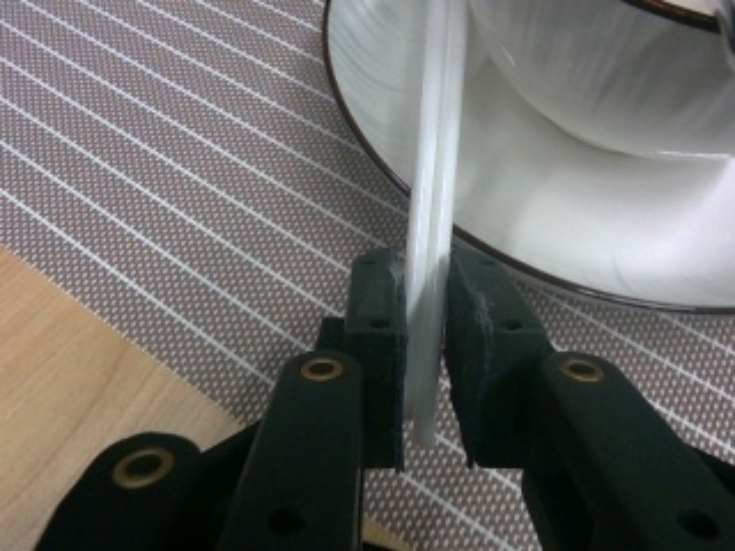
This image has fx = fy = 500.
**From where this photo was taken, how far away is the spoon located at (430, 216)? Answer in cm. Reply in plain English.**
The spoon located at (430, 216) appears at a camera distance of 10 centimeters.

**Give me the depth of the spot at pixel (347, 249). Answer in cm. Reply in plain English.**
The range from the camera to the spot at pixel (347, 249) is 15 centimeters.

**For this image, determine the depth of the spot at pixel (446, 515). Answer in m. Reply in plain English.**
Relative to the camera, the spot at pixel (446, 515) sits at a depth of 0.12 meters.

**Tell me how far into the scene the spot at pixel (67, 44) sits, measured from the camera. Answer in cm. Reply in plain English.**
The spot at pixel (67, 44) appears at a camera distance of 19 centimeters.

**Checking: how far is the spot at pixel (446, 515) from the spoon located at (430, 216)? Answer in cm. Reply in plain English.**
Going straight from the spot at pixel (446, 515) to the spoon located at (430, 216) covers 7 centimeters.

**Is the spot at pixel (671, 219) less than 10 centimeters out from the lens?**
no

